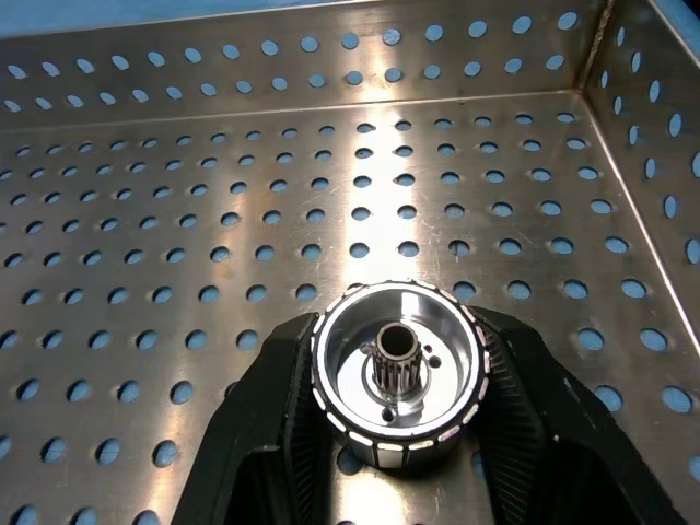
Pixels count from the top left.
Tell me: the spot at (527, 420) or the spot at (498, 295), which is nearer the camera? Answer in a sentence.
Of the spot at (527, 420) and the spot at (498, 295), the shallower in depth is the spot at (527, 420).
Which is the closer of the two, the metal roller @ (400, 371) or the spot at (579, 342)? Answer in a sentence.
In the depth comparison of the metal roller @ (400, 371) and the spot at (579, 342), the closer one is the metal roller @ (400, 371).
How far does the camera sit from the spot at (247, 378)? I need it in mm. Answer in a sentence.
The spot at (247, 378) has a depth from the camera of 78 millimeters.
